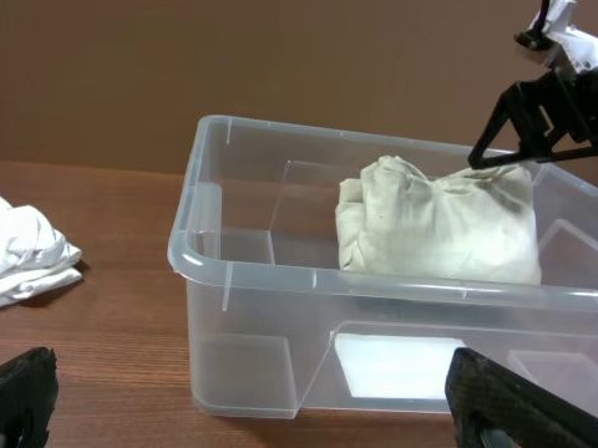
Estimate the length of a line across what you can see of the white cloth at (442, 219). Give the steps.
Actual size ≈ 19.2 cm
Opposite edges: (335, 212), (534, 225)
Size in pixels = √((534 − 335)² + (225 − 212)²) = 199 px
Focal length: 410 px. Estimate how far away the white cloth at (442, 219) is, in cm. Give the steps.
Depth = focal length × actual size / size in pixels = 410 × 19.2 / 199 = 39.6 cm
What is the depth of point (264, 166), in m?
0.441
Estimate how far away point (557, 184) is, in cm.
41.5
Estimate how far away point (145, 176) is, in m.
0.585
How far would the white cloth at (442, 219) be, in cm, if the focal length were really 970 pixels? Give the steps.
Depth = focal length × actual size / size in pixels = 970 × 19.2 / 199 = 93.6 cm
